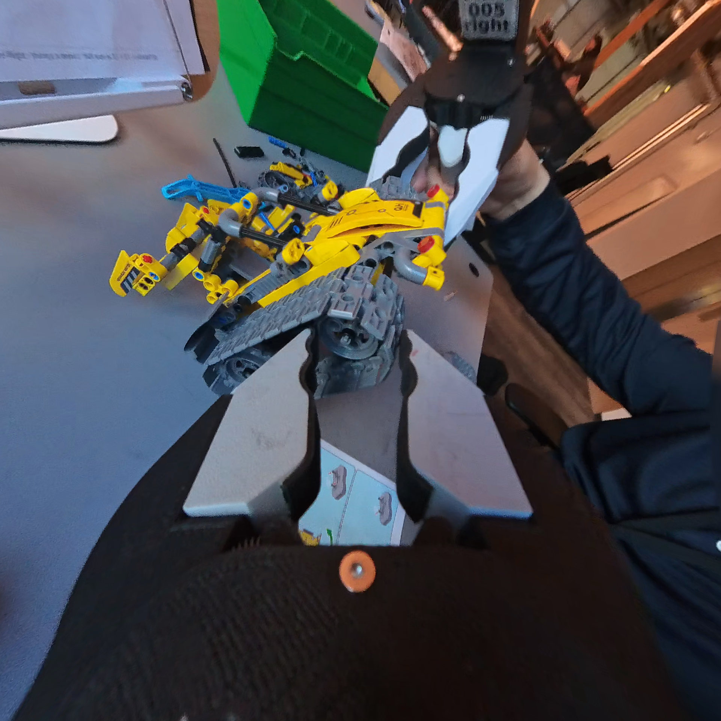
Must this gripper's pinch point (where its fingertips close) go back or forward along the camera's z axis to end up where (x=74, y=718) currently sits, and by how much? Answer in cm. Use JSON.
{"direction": "back", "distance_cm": 11.5}

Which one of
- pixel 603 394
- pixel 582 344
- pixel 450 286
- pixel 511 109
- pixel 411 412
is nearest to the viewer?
pixel 411 412

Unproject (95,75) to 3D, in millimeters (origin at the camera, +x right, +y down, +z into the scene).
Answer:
(-162, -174, 184)

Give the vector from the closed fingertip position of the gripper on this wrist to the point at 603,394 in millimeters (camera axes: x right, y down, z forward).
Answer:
(2592, 381, 3072)

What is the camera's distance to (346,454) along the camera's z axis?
0.28 meters

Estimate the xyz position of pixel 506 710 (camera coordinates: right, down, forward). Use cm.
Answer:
(1.8, 4.3, 3.7)

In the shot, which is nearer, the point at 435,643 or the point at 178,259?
the point at 435,643

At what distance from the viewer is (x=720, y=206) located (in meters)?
4.39

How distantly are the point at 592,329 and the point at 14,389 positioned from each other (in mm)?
561

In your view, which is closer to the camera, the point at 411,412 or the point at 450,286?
the point at 411,412

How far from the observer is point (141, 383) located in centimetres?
20.4

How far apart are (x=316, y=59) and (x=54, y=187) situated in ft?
1.64

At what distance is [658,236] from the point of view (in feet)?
15.87

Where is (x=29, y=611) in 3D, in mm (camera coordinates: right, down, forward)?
(-153, 116, 140)

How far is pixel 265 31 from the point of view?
311 millimetres

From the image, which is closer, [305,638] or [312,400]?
[305,638]

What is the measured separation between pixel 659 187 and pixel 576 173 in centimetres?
414.8

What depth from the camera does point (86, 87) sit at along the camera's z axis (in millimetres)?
180

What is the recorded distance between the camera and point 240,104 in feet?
1.26

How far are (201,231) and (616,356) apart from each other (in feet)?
1.68

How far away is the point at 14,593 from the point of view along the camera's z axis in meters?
0.14

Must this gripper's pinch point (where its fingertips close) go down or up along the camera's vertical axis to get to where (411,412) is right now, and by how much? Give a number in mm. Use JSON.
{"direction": "down", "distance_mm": 30}

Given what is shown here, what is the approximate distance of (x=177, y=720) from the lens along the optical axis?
3.7cm

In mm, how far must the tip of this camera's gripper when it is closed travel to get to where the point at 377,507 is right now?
195

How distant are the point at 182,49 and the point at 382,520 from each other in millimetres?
414

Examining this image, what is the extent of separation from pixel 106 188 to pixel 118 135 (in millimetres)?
67

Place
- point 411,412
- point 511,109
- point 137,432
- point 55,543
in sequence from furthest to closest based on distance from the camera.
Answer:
point 511,109 → point 137,432 → point 55,543 → point 411,412
